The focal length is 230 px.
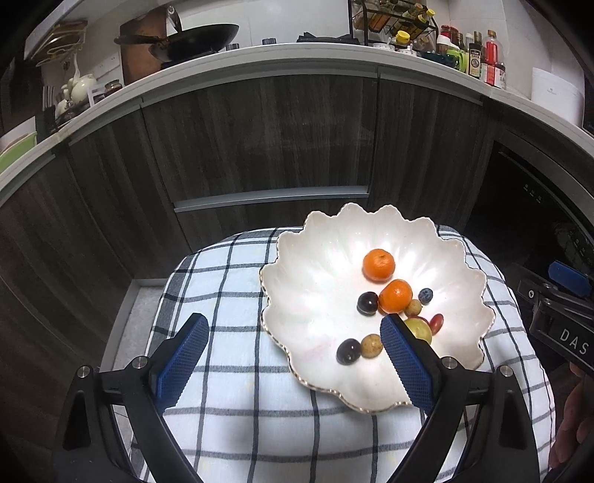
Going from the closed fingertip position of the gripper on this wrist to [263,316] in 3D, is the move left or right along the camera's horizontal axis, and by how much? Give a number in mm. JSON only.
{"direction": "left", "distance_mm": 29}

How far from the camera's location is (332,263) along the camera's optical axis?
0.324 m

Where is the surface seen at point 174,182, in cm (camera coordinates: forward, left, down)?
(55.8, 33.7, -19.9)

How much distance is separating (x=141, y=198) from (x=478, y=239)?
3.624 feet

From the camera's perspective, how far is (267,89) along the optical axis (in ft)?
1.350

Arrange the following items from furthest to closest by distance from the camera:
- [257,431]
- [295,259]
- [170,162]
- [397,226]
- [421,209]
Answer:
[421,209] > [170,162] > [397,226] > [295,259] > [257,431]

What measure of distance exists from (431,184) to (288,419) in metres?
0.698

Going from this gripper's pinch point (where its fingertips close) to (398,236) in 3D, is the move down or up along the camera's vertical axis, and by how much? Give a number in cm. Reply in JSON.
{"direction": "up", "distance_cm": 6.0}

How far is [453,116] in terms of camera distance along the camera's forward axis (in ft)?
1.401

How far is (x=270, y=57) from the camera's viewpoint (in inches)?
13.40

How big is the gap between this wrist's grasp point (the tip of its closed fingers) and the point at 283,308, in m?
0.120

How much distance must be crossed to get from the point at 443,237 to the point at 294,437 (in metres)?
0.399

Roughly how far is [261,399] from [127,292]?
3.011ft

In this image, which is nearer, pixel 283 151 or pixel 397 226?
pixel 397 226

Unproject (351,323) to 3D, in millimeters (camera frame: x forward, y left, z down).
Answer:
(264, -70, 85)

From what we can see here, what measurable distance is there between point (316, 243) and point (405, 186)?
447 millimetres

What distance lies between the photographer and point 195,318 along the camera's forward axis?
98mm

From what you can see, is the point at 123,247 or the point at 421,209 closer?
the point at 421,209

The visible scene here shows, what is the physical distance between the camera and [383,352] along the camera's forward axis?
229mm

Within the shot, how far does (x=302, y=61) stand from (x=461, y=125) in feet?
1.525

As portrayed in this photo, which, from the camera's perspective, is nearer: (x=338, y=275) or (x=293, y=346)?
(x=293, y=346)

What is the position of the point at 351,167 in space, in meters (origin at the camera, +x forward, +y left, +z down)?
(0.560, -0.150, -0.226)

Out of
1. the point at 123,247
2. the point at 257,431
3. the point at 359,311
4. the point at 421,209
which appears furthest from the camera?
the point at 123,247

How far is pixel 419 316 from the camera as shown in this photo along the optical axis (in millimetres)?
239

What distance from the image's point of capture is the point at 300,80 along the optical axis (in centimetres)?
39.9

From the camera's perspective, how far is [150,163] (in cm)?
50.4

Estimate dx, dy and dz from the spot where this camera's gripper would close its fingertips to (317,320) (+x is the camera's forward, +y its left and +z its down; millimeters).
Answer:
(138, -29, 47)
